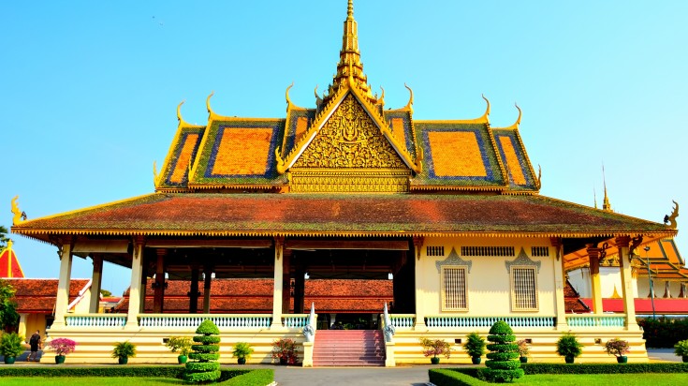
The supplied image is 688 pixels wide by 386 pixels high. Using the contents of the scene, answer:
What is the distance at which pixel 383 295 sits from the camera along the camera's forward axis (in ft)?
110

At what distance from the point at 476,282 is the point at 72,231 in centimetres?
1297

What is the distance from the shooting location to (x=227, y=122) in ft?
91.3

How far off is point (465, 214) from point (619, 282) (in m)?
31.8

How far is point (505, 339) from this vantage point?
13.4m

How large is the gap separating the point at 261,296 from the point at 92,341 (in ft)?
43.1

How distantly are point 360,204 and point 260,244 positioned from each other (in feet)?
12.7

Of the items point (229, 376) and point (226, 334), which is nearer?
point (229, 376)

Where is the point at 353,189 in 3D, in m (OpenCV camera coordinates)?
(0.35, -0.12, 24.11)

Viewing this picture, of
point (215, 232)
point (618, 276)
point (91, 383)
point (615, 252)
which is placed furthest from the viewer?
point (618, 276)

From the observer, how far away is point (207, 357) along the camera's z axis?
13.8m

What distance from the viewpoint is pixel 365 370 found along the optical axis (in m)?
17.4

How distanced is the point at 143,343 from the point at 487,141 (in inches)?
615

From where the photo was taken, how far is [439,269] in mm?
20938

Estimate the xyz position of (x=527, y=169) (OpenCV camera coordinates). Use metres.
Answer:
(7.36, -0.96, 25.56)

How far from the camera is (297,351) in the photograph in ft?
64.1

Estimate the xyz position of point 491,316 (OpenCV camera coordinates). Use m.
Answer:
(4.70, 3.91, 20.25)

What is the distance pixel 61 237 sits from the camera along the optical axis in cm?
2091

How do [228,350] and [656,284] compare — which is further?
[656,284]

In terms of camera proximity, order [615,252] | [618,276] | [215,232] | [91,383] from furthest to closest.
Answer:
[618,276], [615,252], [215,232], [91,383]

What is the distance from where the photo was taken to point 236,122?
27859 millimetres

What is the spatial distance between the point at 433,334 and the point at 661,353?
12.9 meters

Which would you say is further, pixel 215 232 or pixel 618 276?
pixel 618 276
